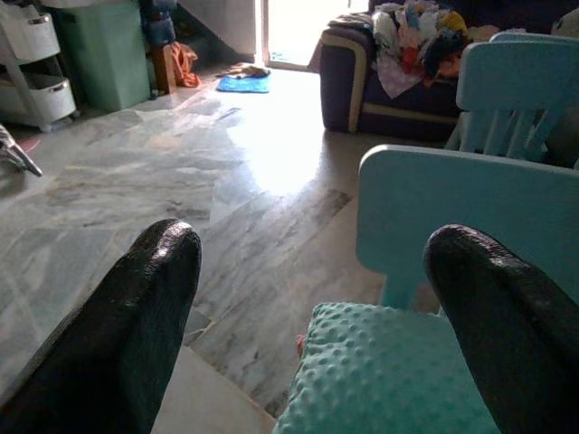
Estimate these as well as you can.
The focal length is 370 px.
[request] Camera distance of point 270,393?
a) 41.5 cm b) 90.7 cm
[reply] b
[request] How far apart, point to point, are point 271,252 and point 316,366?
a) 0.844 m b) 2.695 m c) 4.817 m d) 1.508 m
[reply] a
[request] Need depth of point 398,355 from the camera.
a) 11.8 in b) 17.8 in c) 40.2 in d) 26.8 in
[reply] b
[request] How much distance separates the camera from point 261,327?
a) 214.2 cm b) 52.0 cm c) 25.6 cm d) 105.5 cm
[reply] d
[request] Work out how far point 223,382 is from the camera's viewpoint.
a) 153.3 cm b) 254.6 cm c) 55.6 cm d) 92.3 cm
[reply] d
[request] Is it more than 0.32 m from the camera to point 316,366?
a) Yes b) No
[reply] a
